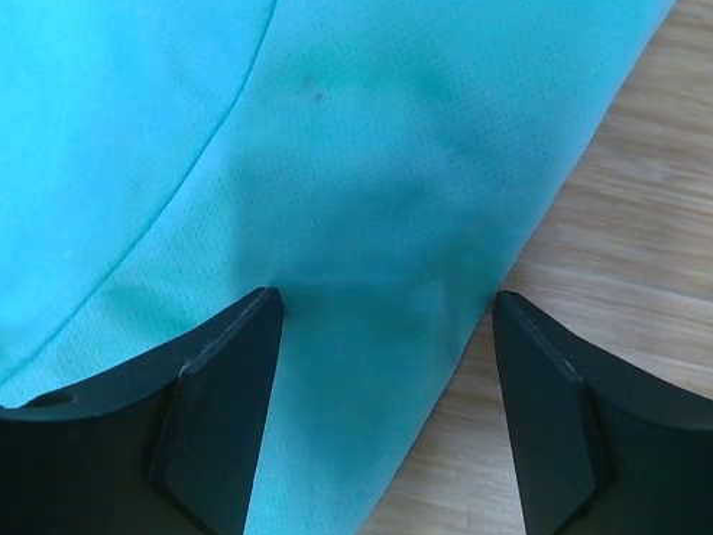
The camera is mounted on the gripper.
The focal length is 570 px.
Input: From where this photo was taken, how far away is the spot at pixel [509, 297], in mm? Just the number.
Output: 140
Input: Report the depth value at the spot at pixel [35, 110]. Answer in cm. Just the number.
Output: 15.5
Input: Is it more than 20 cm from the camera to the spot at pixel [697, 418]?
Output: no
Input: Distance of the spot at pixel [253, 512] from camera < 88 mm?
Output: no
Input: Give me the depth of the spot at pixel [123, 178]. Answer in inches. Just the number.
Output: 6.1
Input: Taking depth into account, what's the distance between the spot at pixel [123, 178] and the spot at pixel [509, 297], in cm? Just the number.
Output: 10.7
